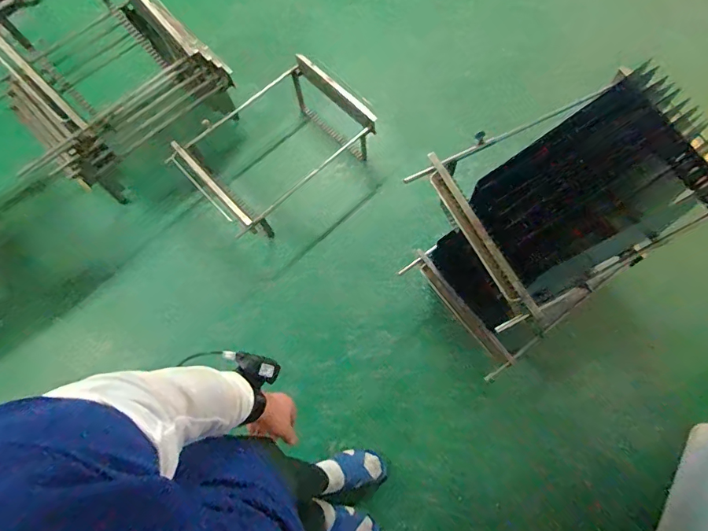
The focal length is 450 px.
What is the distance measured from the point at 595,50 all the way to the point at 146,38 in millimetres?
1842

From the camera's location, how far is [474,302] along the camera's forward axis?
1376 mm

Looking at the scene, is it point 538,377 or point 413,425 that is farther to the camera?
point 413,425

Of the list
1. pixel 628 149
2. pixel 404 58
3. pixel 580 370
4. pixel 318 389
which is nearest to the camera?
pixel 628 149

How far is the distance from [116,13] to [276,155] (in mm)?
745

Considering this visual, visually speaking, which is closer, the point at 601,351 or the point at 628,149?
the point at 628,149

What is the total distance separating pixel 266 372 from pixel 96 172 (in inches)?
51.41

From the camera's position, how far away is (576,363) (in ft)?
3.933

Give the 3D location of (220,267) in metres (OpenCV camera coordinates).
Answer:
(-0.492, 0.008, 1.708)

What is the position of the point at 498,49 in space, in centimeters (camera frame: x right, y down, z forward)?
(66.7, -99.4, 202.4)

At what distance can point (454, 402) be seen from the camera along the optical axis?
4.367 ft

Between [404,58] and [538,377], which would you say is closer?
[538,377]

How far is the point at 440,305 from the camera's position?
1.456 metres

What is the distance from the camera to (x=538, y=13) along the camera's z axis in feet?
6.537

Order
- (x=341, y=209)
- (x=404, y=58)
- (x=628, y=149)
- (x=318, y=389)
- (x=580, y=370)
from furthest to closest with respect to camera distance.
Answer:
(x=404, y=58) → (x=341, y=209) → (x=318, y=389) → (x=580, y=370) → (x=628, y=149)

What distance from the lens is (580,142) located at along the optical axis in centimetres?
102.2

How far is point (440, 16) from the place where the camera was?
7.105ft

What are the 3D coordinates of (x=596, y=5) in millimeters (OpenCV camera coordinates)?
(1071, -1146, 1914)

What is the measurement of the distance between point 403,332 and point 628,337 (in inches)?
25.71

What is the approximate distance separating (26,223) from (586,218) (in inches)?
71.26

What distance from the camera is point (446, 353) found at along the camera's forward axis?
1410 millimetres

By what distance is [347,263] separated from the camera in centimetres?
165.3

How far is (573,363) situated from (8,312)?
1875 mm
